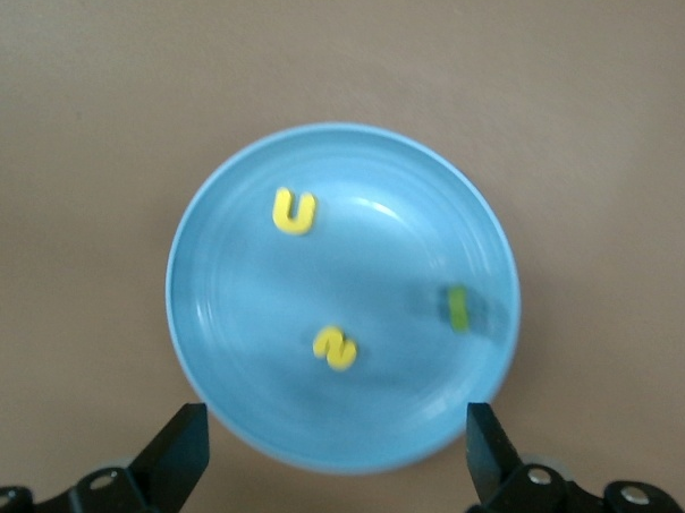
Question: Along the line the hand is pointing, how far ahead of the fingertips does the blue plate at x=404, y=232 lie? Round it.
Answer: ~10 centimetres

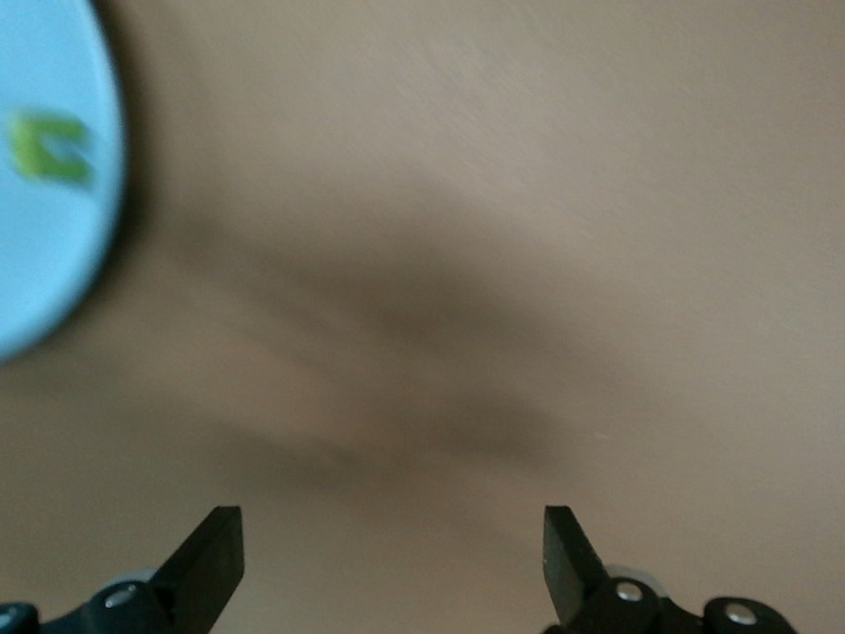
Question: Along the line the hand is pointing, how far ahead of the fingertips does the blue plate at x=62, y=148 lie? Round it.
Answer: ~3 centimetres

